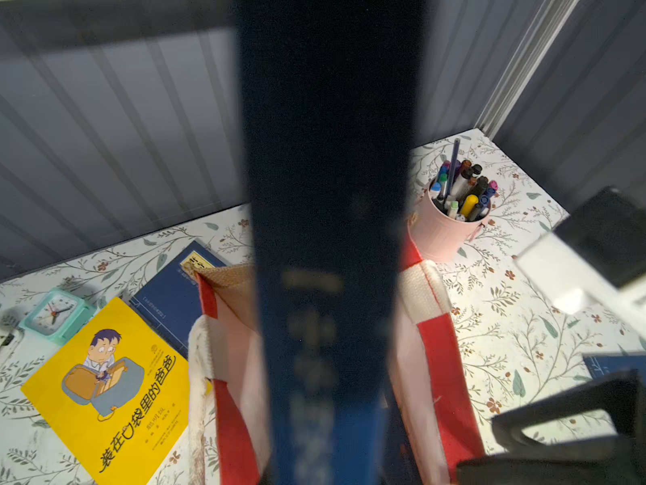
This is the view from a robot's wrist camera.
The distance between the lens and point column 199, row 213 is 52.4 cm.
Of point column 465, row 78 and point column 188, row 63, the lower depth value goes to point column 188, row 63.
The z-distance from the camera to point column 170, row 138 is 39.5 cm.
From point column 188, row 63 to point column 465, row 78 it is 50.5 cm.
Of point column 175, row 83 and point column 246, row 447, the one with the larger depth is point column 175, row 83.
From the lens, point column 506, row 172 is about 60.4 cm away.
